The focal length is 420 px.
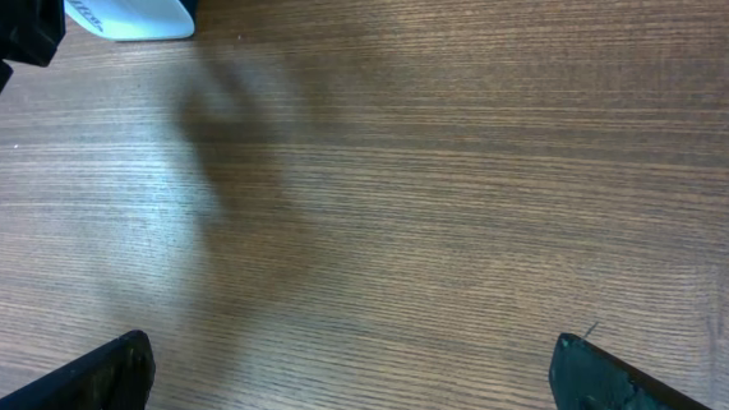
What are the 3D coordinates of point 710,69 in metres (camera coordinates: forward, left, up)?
(0.195, -0.161, 0.063)

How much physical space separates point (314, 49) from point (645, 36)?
0.568 ft

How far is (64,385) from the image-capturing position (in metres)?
0.066

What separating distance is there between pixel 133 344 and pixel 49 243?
0.814 ft

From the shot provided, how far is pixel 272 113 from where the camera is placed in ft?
0.808

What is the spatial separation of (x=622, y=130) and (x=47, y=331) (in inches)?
13.94

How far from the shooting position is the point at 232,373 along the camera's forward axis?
0.743 ft

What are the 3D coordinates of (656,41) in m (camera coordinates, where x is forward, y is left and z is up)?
(0.203, -0.142, 0.079)

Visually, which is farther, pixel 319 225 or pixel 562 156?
pixel 319 225

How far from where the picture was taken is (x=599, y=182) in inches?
7.83

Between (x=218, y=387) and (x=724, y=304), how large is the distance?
0.246 m

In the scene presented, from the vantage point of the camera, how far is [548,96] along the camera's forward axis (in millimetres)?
210

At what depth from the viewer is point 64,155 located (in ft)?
0.919

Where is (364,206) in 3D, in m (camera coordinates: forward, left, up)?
(0.224, 0.000, -0.001)

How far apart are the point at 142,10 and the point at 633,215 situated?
290mm

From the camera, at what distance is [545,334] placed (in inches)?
7.64

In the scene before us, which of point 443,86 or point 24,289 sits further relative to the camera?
point 24,289

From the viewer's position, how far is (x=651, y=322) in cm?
18.5

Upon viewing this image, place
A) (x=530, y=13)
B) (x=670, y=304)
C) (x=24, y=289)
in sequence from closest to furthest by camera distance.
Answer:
1. (x=670, y=304)
2. (x=530, y=13)
3. (x=24, y=289)

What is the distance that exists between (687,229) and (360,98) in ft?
0.555

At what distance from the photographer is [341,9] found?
246mm

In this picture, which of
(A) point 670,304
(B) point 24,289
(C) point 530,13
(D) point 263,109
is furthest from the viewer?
(B) point 24,289

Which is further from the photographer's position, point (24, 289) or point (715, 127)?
point (24, 289)
